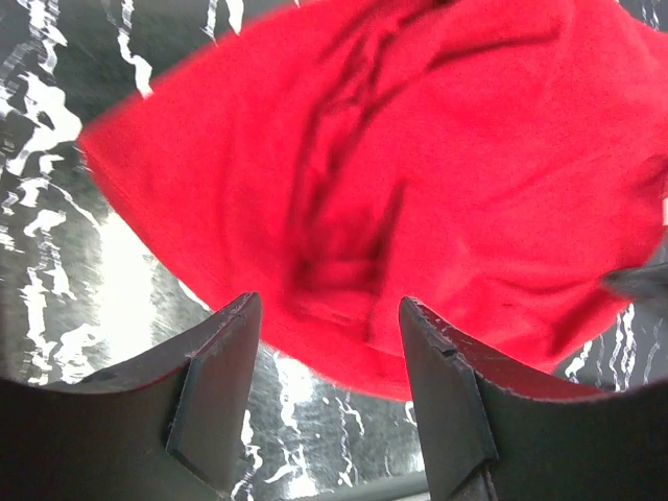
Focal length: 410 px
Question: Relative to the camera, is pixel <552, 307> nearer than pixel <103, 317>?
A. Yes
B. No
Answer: B

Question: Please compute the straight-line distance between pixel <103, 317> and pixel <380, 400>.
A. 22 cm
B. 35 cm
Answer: A

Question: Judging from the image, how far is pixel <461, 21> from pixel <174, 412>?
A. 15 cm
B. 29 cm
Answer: B

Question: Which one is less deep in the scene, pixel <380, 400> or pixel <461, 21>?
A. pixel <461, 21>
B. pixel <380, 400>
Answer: A

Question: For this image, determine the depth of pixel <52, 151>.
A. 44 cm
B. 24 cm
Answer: B

